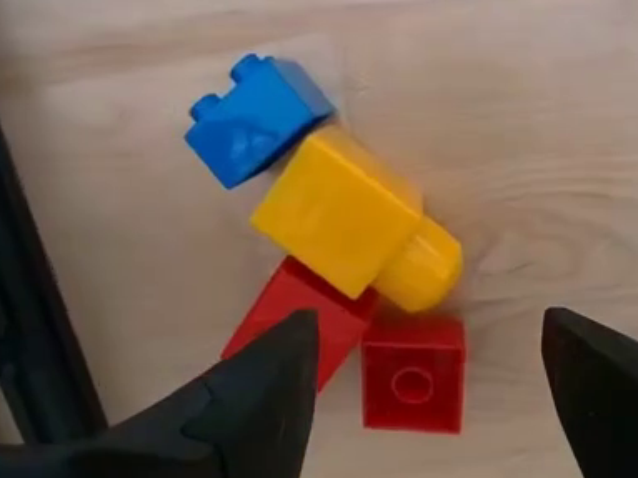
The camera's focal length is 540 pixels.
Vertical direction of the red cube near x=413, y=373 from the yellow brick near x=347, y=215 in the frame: down
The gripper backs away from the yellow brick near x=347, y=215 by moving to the right.
